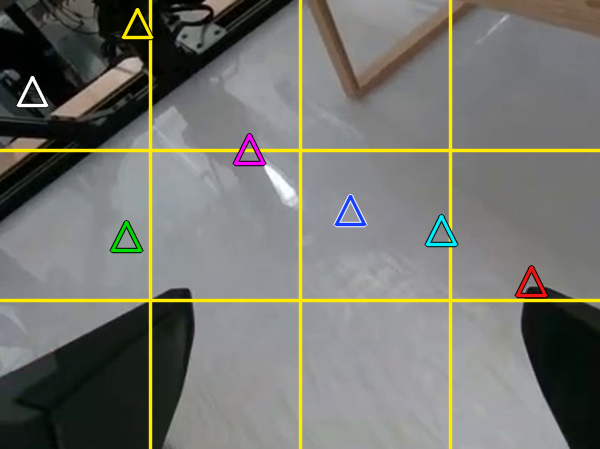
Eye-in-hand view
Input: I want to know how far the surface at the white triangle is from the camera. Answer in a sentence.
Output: I'd say 2.284 m.
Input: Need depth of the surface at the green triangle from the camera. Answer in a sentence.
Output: I'd say 0.528 m.
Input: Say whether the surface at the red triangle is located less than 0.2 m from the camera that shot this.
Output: no
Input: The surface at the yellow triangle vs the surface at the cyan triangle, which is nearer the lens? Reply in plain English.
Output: The surface at the cyan triangle, by the look of it.
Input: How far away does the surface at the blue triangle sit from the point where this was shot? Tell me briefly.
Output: Approximately 0.424 m.
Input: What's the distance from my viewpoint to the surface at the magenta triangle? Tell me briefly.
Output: About 0.534 m.
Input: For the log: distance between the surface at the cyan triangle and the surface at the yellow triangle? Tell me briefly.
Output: Estimated: 0.472 m.
